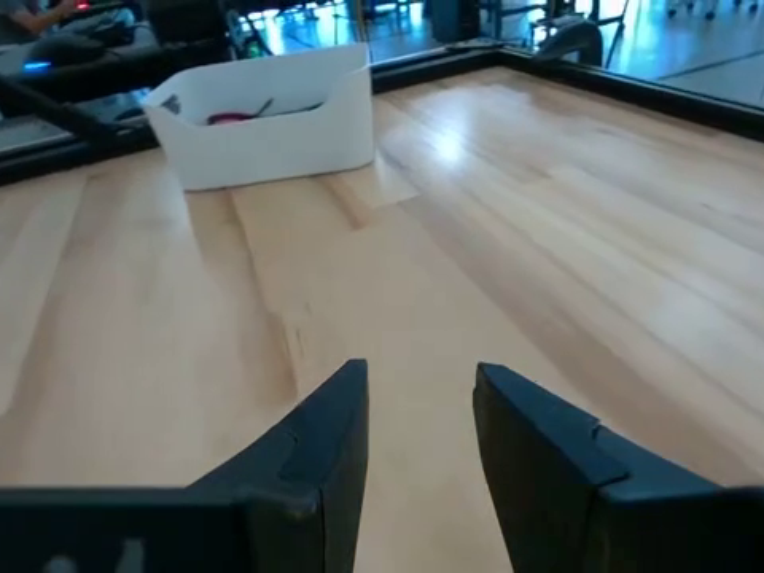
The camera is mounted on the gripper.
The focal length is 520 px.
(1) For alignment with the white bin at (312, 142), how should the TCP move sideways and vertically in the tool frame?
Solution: Left by 2.6 inches / up by 0.8 inches
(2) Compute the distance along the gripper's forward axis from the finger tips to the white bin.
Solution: 13.9 inches
